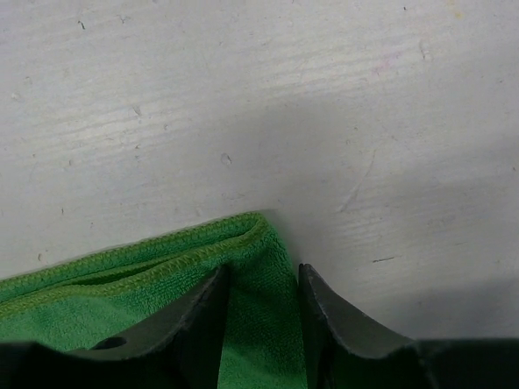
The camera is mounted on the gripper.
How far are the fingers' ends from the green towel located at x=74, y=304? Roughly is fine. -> 9 centimetres
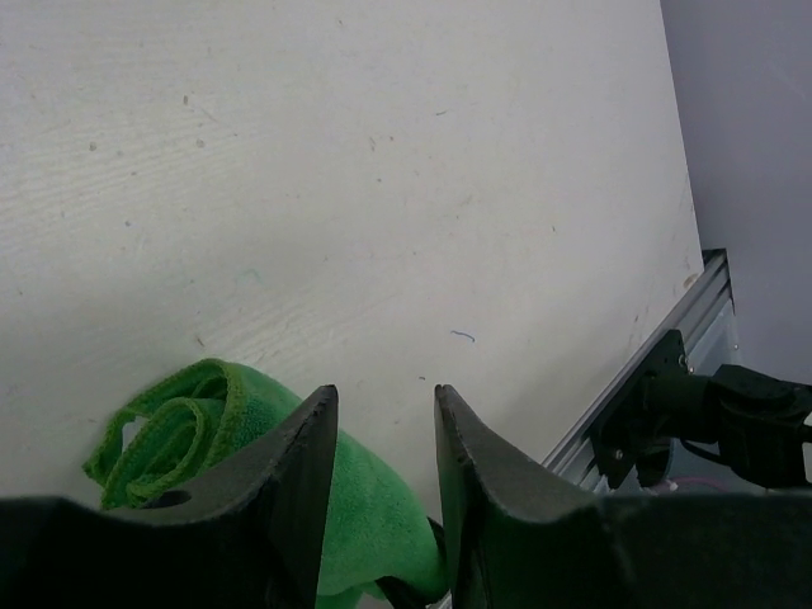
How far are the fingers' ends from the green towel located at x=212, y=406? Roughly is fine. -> 9 centimetres
